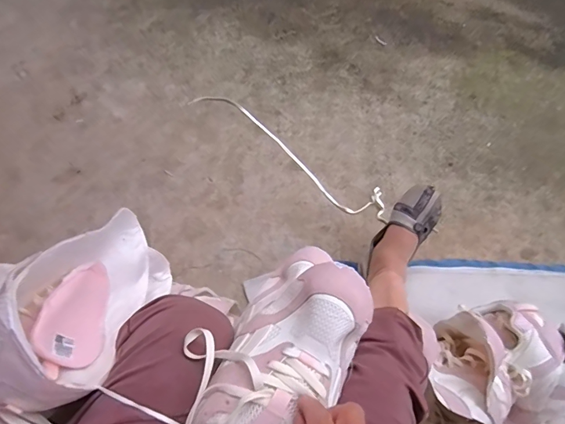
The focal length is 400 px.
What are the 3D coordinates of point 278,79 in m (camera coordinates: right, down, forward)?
(-0.011, -0.376, 1.128)

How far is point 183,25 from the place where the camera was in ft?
3.985

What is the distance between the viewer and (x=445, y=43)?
1.225m

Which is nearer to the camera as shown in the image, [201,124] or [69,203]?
[69,203]

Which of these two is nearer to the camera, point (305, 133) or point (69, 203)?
point (69, 203)

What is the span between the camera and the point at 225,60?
1170 millimetres

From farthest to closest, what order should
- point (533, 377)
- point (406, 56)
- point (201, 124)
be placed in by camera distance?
point (406, 56)
point (201, 124)
point (533, 377)

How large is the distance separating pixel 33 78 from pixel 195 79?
17.44 inches

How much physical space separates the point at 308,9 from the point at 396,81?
15.85 inches

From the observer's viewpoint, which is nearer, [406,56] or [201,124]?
[201,124]

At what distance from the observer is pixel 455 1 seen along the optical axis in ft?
4.420

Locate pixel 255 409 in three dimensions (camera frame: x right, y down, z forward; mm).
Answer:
(-24, 173, 349)

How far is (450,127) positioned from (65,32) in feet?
3.755

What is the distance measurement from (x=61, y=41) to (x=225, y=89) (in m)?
0.515

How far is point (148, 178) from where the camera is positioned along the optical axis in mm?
957

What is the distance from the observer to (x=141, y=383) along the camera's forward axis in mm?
376

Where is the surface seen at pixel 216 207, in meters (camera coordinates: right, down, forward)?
(-0.153, -0.011, 0.921)

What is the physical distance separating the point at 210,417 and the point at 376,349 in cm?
21.5

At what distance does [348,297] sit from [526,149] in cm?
90.1

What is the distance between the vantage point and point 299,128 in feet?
3.424

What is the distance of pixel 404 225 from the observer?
29.42 inches

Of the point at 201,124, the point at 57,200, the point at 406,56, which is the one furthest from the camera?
the point at 406,56

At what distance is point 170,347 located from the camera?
388mm
